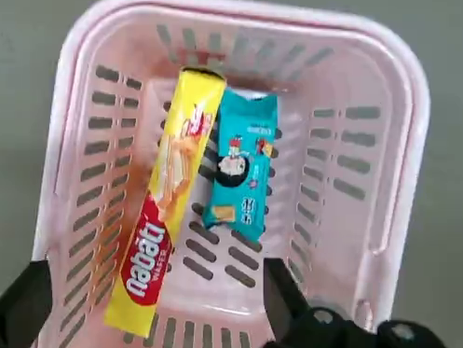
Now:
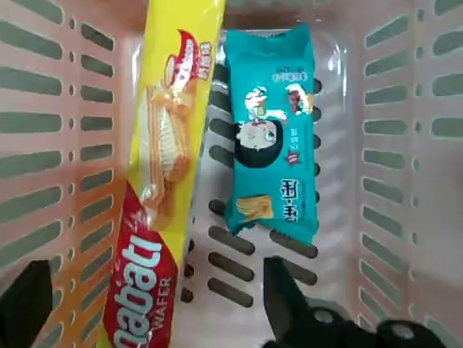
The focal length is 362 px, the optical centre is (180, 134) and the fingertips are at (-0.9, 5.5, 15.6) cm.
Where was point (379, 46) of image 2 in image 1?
[319, 119]
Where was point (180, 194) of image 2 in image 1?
[180, 201]
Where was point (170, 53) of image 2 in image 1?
[187, 117]
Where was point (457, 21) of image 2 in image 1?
[353, 127]
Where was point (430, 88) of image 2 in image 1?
[336, 159]
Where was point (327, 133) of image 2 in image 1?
[280, 168]
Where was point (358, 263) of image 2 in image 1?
[286, 258]
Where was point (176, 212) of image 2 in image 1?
[176, 212]
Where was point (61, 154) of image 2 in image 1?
[105, 165]
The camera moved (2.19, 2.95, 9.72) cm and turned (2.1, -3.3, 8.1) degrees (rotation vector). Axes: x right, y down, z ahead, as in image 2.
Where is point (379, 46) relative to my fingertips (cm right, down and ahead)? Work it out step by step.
Same point in image 1: (319, 119)
Lens distortion: small
Corrected for the turn = (319, 119) rotated by (-2.1, 3.3, -8.1) degrees = (340, 111)
Shift in y = 111 - 46 = 65 px
Pixels from centre = 111 - 134 = -23 px
Depth = (focal length * move down - pixels from centre * move ahead) / shift = (362 * 2.95 - (-23) * 9.72) / 65 = (1067.9 - (-223.56)) / 65 = 1291.46 / 65 = 19.9 cm
Right of the camera = (x - centre x) * depth / focal length = (379 - 180) * 19.9 / 362 = 10.9 cm
Down from the camera = (y - centre y) * depth / focal length = (46 - 134) * 19.9 / 362 = -4.8 cm
Offset = (right, down, depth) - fingertips = (10.9, -4.8, 19.9) - (-0.9, 5.5, 15.6) = (11.8, -10.3, 4.3) cm
Would closing now pinch that exact spot? no
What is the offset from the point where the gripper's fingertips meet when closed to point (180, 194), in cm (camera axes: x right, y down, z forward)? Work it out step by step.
Same point in image 1: (180, 201)
Lens distortion: small
Corrected for the turn = (180, 201) rotated by (-2.1, 3.3, -8.1) degrees = (211, 213)
Shift in x = 211 - 180 = 31 px
Pixels from centre = 211 - 180 = 31 px
Depth = (focal length * move right - pixels from centre * move ahead) / shift = (362 * 2.19 - 31 * 9.72) / 31 = (792.78 - 301.32) / 31 = 491.46 / 31 = 15.9 cm
Right of the camera = (x - centre x) * depth / focal length = (180 - 180) * 15.9 / 362 = 0.0 cm
Down from the camera = (y - centre y) * depth / focal length = (194 - 134) * 15.9 / 362 = 2.6 cm
Offset = (right, down, depth) - fingertips = (0.0, 2.6, 15.9) - (-0.9, 5.5, 15.6) = (0.9, -2.9, 0.3) cm
Would closing now pinch that exact spot? no
